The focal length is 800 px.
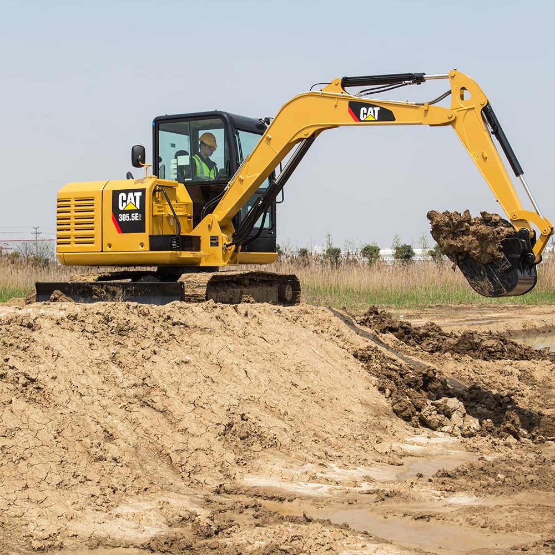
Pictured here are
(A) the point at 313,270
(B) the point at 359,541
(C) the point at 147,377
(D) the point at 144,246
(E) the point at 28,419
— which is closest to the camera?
(B) the point at 359,541

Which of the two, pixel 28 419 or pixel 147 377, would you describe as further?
pixel 147 377

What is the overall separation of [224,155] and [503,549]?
25.4ft

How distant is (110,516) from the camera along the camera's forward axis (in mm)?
5598

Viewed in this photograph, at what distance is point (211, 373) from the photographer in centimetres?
809

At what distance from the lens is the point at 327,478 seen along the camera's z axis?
21.9ft

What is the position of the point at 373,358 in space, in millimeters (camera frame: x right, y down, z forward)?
(1236, 1044, 10328)

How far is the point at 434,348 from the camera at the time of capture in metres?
12.8

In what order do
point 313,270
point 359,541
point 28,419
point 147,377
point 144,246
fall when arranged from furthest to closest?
point 313,270 → point 144,246 → point 147,377 → point 28,419 → point 359,541

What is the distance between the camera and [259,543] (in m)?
5.11

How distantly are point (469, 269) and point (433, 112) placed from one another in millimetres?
1874

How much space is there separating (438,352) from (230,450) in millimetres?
6353

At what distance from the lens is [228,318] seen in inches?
377

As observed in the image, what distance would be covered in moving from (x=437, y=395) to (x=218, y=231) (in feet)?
12.8

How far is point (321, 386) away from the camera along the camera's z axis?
28.8ft

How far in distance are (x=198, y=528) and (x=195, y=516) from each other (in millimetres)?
247

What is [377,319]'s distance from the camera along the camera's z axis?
44.7 ft

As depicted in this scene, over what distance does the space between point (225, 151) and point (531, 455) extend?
6.16 metres

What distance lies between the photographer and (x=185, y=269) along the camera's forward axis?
11766 mm

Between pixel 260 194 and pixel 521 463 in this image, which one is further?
pixel 260 194

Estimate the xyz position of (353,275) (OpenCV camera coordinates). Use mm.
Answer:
(2166, -71, 22844)

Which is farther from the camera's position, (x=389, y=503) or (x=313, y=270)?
(x=313, y=270)

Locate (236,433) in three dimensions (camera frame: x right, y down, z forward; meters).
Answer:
(-0.37, 1.40, 7.23)
